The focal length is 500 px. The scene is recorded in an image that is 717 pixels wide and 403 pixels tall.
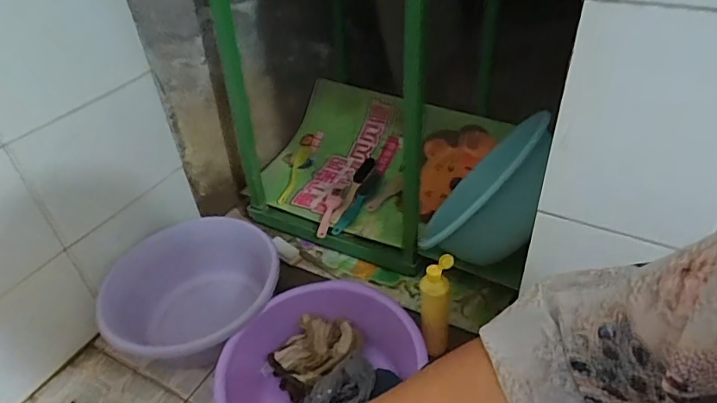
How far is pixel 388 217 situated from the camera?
1.264m

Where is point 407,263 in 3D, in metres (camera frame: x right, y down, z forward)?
(0.112, 0.143, 1.148)

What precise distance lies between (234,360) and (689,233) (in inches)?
31.16

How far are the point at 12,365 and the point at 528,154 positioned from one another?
1053 millimetres

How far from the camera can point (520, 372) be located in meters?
0.347

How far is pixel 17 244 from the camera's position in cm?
92.0

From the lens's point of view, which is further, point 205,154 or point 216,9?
point 205,154

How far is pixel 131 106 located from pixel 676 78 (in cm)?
99.6

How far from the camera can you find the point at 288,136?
1.510m

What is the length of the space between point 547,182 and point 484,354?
0.286 metres

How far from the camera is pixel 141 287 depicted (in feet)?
3.685

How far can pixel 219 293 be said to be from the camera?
3.907 ft

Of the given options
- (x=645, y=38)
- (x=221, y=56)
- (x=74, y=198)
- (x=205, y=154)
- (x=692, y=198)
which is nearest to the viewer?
(x=645, y=38)

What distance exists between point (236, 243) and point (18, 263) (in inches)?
16.53

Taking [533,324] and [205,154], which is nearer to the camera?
[533,324]

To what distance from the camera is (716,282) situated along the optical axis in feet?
0.821

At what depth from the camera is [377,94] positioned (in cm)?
144.8

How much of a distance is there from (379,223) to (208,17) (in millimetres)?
625

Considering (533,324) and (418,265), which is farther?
(418,265)

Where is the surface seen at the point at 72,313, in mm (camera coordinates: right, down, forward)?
(-599, 236, 1049)

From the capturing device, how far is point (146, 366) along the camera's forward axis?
1041mm

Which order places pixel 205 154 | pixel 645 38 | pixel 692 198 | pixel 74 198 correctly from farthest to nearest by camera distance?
pixel 205 154 → pixel 74 198 → pixel 692 198 → pixel 645 38

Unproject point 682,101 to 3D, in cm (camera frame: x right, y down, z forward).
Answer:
(35.2, -10.9, 54.3)
